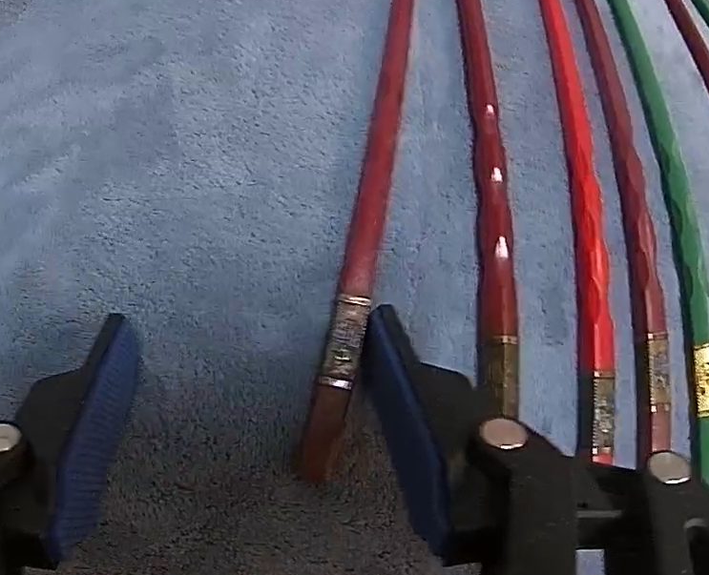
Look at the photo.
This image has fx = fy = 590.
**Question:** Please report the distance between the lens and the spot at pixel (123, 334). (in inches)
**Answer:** The spot at pixel (123, 334) sits about 4.2 in away.

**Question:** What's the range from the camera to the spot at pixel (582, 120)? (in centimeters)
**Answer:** Somewhere near 14.9 cm.

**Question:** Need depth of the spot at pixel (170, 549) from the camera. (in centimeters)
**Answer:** Maybe 10.9 cm.

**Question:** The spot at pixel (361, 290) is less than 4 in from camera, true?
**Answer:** nope

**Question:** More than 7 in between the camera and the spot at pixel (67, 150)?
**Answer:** nope

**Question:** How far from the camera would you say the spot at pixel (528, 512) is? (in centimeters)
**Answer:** I'd say 6.8 cm.

